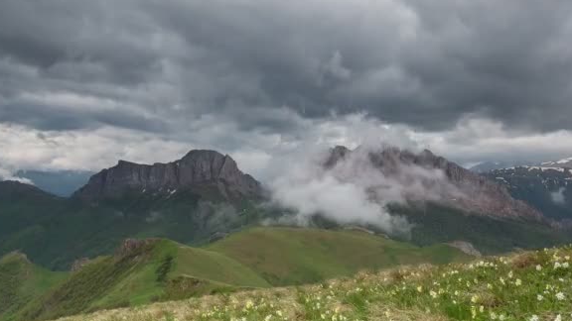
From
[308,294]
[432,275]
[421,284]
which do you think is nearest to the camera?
[421,284]

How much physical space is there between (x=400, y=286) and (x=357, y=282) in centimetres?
624

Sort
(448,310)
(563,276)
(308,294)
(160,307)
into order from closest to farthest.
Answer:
(448,310) → (563,276) → (308,294) → (160,307)

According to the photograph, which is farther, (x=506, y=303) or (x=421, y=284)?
(x=421, y=284)

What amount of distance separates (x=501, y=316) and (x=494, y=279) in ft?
17.4

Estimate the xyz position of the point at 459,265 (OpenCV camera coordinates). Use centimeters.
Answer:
(639, 386, 1809)

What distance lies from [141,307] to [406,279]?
60.4 feet

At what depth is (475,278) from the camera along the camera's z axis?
484 inches

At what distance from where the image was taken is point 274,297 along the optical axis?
71.7ft

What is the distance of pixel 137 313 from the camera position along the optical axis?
21468mm

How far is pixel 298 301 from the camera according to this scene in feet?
52.9

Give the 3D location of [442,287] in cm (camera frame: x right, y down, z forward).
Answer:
(388, 316, 1216)

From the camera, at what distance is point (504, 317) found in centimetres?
686

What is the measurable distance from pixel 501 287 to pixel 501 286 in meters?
0.17

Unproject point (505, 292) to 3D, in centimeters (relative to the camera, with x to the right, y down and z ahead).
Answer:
(413, 249, 921)

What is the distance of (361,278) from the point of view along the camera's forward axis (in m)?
21.3

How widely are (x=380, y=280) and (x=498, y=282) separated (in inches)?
312

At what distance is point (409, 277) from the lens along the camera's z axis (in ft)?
55.1

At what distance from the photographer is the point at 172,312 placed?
18554 mm

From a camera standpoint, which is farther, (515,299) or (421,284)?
(421,284)

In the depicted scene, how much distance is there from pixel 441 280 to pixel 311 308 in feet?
12.4

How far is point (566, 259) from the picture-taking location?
11.5 meters
